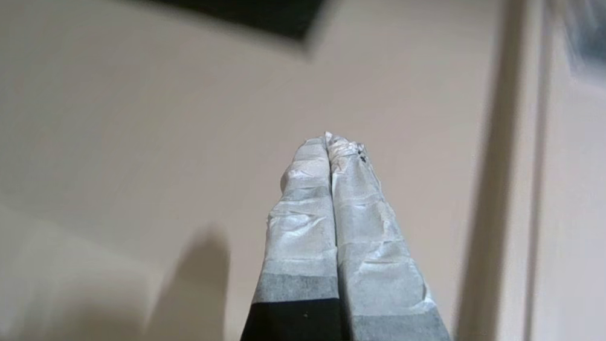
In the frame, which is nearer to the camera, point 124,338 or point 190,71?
point 124,338

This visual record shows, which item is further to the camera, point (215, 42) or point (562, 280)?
point (215, 42)

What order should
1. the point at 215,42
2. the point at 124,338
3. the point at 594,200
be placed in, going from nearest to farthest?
the point at 124,338
the point at 594,200
the point at 215,42

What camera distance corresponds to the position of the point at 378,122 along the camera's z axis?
294 millimetres

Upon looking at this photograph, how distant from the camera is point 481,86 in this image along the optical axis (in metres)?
0.310

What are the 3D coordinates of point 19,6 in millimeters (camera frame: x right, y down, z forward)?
(-254, -146, 340)

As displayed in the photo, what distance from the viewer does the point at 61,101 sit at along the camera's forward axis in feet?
0.963

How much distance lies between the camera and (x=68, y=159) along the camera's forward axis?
0.894 ft

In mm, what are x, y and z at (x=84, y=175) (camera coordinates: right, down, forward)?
(-152, 4, 267)

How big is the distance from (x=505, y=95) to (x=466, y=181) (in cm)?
8.5

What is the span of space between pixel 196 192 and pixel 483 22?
0.283 meters

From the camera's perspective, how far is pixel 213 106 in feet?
0.977

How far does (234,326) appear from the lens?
0.736 ft

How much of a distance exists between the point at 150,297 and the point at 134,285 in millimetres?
13

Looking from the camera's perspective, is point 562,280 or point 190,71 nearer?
point 562,280

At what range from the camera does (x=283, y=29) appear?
1.101 feet

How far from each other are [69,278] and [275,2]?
27.3cm

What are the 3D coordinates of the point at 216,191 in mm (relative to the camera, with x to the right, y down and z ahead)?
(-59, 15, 264)

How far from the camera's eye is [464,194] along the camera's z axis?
0.880 ft

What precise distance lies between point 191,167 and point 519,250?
0.718ft

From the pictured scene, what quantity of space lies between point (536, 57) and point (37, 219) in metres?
0.387

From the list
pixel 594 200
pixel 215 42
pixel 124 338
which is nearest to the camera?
pixel 124 338

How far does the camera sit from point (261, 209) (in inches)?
10.21
